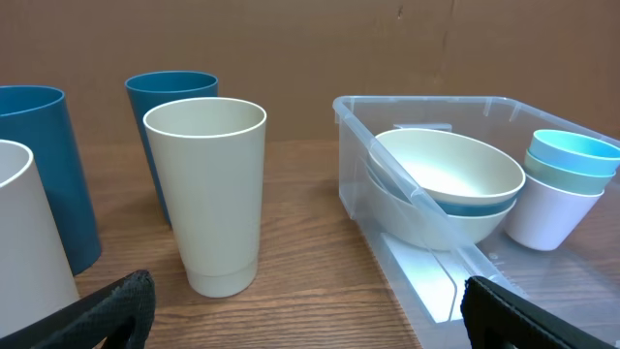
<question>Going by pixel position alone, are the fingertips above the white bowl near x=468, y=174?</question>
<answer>Nope</answer>
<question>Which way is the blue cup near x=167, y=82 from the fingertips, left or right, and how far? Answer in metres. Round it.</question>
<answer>Left by 0.16 metres</answer>
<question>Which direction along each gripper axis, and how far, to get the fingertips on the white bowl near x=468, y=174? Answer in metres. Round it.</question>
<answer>Right by 0.20 metres, down by 0.10 metres and forward by 0.29 metres</answer>
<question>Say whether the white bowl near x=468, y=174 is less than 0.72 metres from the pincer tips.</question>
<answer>Yep</answer>
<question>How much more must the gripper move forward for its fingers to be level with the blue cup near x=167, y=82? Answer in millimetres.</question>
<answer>Around 282 millimetres</answer>
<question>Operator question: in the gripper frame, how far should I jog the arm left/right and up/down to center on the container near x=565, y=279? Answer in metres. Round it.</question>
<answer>Right by 0.27 metres and down by 0.17 metres</answer>
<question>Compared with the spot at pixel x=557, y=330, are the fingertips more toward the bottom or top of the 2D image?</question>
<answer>Top</answer>
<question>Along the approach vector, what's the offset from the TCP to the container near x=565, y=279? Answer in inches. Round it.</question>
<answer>Around 7 inches</answer>
